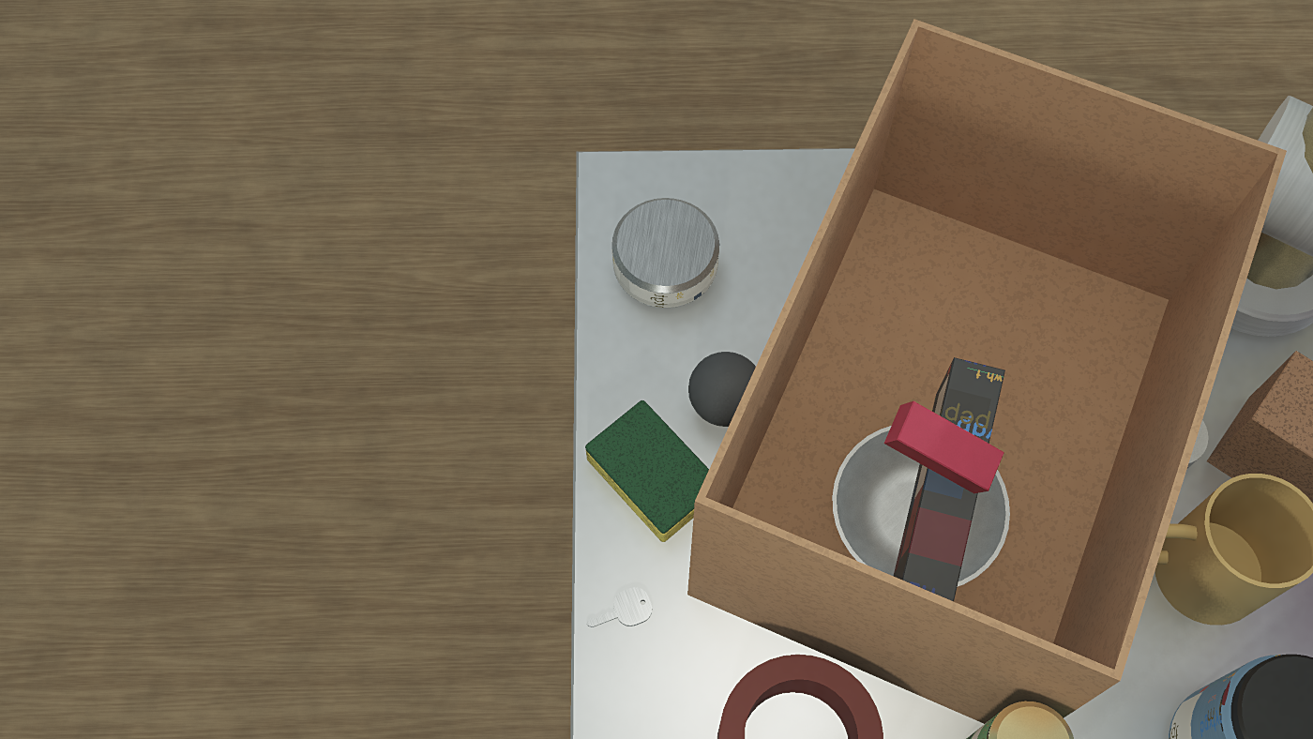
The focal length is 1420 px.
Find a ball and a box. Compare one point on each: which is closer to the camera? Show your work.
Ball: pixel (719, 385), depth ≈ 104.9 cm
Box: pixel (943, 447), depth ≈ 91.1 cm
Depths: 91.1 < 104.9
Answer: box
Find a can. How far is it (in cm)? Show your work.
Location: (665, 252)
Edge pixels: (665, 198), (665, 308)
Size in the image = 308 − 198 = 110 px
True size ≈ 8.9 cm
Depth = focal length × true size / size in the image = 1420 × 8.9 / 110 = 114.9 cm
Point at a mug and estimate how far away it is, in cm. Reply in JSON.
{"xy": [1247, 539], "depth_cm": 105.1}
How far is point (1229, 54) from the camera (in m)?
2.08
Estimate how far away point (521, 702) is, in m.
1.71
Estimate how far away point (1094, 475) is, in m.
1.08
